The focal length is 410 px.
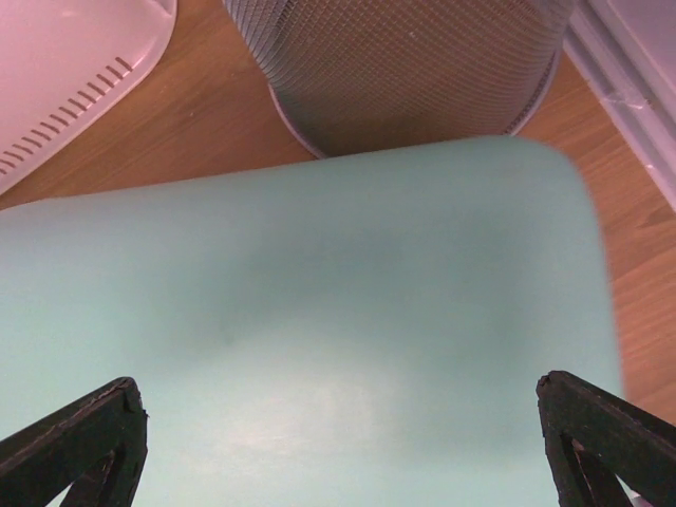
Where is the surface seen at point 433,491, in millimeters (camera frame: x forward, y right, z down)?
(154, 35, 89)

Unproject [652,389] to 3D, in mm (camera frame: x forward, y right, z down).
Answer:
(285, 218, 94)

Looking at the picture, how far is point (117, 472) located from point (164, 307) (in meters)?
0.102

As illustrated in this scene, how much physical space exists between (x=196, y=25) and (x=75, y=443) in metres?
0.392

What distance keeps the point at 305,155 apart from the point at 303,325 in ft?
0.690

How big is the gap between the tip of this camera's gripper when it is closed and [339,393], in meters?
0.068

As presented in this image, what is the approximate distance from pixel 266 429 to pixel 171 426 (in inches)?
1.65

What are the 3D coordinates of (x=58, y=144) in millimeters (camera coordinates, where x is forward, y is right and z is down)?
(389, -268, -106)

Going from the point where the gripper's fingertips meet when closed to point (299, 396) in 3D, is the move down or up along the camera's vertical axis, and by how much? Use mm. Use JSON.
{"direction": "down", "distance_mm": 23}

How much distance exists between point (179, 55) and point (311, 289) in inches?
12.33

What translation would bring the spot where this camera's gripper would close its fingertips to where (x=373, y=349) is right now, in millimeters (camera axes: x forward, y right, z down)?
(65, 13, 4)

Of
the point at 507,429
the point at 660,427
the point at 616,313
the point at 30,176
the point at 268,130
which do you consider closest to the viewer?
the point at 660,427

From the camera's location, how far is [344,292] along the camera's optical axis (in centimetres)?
16.6

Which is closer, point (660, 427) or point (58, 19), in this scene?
point (660, 427)

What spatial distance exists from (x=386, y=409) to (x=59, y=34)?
0.370 m

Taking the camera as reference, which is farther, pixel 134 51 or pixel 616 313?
pixel 134 51

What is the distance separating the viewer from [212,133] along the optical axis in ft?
1.186

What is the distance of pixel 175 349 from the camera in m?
0.175

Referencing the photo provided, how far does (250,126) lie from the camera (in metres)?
0.355

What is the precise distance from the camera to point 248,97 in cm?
35.6

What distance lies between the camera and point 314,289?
167mm

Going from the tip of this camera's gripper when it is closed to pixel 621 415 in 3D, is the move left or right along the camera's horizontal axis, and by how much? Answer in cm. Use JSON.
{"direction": "right", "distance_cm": 4.7}

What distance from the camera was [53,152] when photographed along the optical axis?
39.1cm

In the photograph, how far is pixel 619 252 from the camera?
0.294 meters

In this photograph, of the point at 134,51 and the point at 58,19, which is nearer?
the point at 58,19

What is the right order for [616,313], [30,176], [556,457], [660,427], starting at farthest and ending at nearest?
1. [30,176]
2. [616,313]
3. [556,457]
4. [660,427]

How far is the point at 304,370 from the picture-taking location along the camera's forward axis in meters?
0.163
